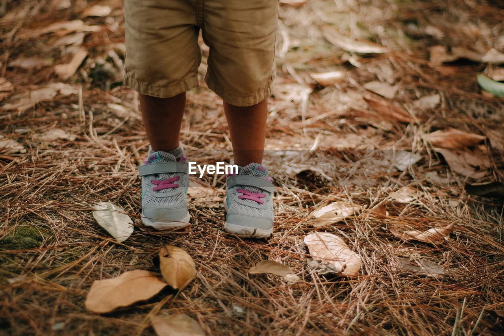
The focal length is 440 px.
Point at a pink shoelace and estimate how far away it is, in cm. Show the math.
Pixel: (165, 183)
Edge pixels: (152, 188), (180, 179)
Span in pixels = √((180 - 152)² + (188 - 179)²) = 29 px
True span ≈ 4.3 cm
Depth = focal length × true span / span in pixels = 440 × 4.3 / 29 = 65.2 cm
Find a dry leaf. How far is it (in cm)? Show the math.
Pixel: (122, 290)
Edge pixels: (84, 303), (160, 279)
Span in pixels = √((160 - 84)² + (303 - 279)²) = 80 px
True span ≈ 8.9 cm
Depth = focal length × true span / span in pixels = 440 × 8.9 / 80 = 49.0 cm
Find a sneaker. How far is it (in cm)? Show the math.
Pixel: (164, 190)
Edge pixels: (164, 152), (165, 227)
Span in pixels = √((165 - 164)² + (227 - 152)²) = 75 px
True span ≈ 11.2 cm
Depth = focal length × true span / span in pixels = 440 × 11.2 / 75 = 65.7 cm
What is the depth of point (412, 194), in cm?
73.5
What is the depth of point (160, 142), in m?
0.652
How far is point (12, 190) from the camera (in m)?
0.631
